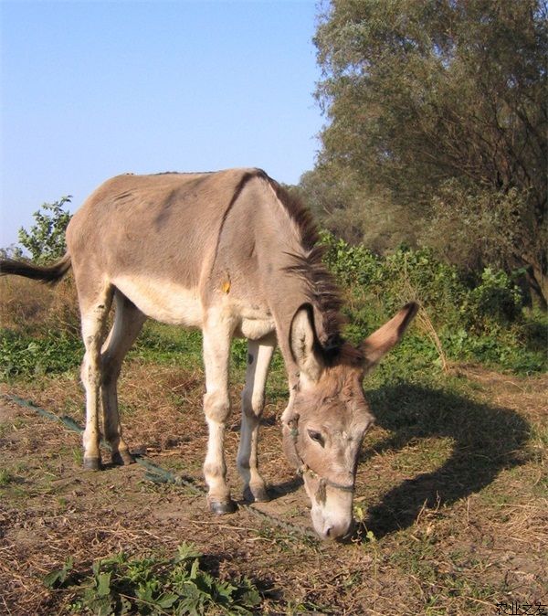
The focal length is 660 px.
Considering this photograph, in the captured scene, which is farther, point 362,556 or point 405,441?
point 405,441

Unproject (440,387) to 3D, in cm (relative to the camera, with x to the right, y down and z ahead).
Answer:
(180, 85, 714)

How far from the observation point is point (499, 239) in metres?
12.7

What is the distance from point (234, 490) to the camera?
188 inches

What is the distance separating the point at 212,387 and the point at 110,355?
5.14 feet

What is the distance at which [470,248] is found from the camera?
1281 cm

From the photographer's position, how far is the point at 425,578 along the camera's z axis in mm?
3367

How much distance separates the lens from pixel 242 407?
484cm

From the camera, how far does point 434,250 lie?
12906 millimetres

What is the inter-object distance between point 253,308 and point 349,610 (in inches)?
77.8

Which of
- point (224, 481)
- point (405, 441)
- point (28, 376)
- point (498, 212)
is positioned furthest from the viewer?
point (498, 212)

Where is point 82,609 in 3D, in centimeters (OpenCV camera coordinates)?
(-86, 135, 295)

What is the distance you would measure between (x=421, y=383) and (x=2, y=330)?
616cm

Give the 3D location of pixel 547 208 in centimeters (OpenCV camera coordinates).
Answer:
(614, -222, 1480)

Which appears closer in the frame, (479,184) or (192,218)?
(192,218)

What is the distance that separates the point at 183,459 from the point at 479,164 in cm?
1091

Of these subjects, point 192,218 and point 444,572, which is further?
point 192,218

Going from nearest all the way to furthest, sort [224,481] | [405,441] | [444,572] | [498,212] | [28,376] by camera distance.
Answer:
[444,572] → [224,481] → [405,441] → [28,376] → [498,212]

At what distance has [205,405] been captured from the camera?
4.41 m

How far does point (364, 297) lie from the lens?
11.7 meters

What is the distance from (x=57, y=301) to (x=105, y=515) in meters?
6.54

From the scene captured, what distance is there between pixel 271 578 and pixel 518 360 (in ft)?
20.4

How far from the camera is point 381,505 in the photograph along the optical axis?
173 inches
